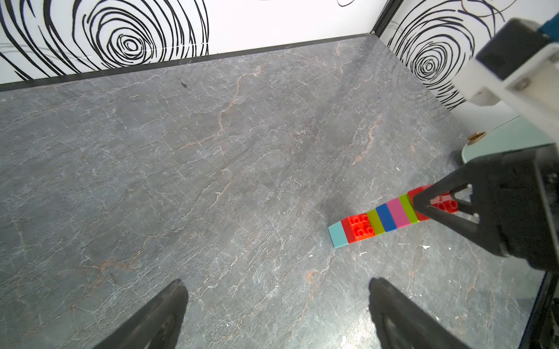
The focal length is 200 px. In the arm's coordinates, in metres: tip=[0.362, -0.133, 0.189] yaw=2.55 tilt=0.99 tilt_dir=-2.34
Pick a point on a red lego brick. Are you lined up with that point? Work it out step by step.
Red lego brick: at (362, 229)
Where the gripper would land if it went straight down: (241, 288)
Error right in the image ≈ 0.153 m
Error up in the image ≈ 0.065 m
Image right, in the arm's axes = (cos(yaw), sin(yaw)) = (cos(2.55), sin(2.55)) = (-0.830, 0.558)
Image up, in the arm's axes = (-sin(yaw), cos(yaw)) = (-0.558, -0.830)
Move = error right × image right + error up × image up = 0.153 × (-0.830, 0.558) + 0.065 × (-0.558, -0.830) = (-0.163, 0.031) m
Goal = tip + move = (0.362, -0.133) + (-0.163, 0.031) = (0.199, -0.102) m
Length of the move = √((-0.163)² + 0.031²) = 0.166 m
Lined up (within 0.02 m)? 0.166 ≥ 0.02, so no
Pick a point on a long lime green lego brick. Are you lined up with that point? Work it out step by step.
Long lime green lego brick: at (404, 199)
Where the gripper would land if it went straight down: (241, 288)
Error right in the image ≈ 0.167 m
Error up in the image ≈ 0.083 m
Image right, in the arm's axes = (cos(yaw), sin(yaw)) = (cos(2.55), sin(2.55)) = (-0.830, 0.558)
Image up, in the arm's axes = (-sin(yaw), cos(yaw)) = (-0.558, -0.830)
Move = error right × image right + error up × image up = 0.167 × (-0.830, 0.558) + 0.083 × (-0.558, -0.830) = (-0.185, 0.024) m
Goal = tip + move = (0.362, -0.133) + (-0.185, 0.024) = (0.177, -0.109) m
Length of the move = √((-0.185)² + 0.024²) = 0.187 m
Lined up (within 0.02 m)? 0.187 ≥ 0.02, so no
